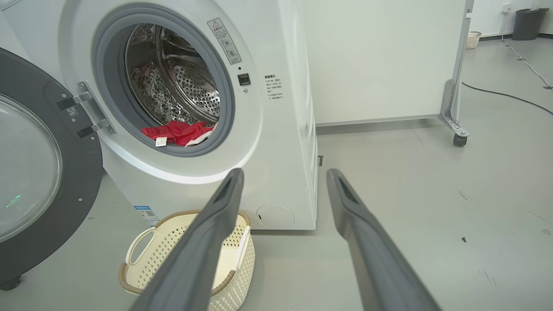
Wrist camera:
What's the camera depth reading for point (508,172)? Report lengths in inches. Leave out the unit.

23.5

Point (299,54) to point (52,260), how far? Report lengths in inches. Leave out the unit.

39.0

Depth to point (299,54), please. Report lengths in inches. Leave out the unit.

17.7

Seen from the camera, which is farther off, point (56,275) or point (227,16)?

point (56,275)

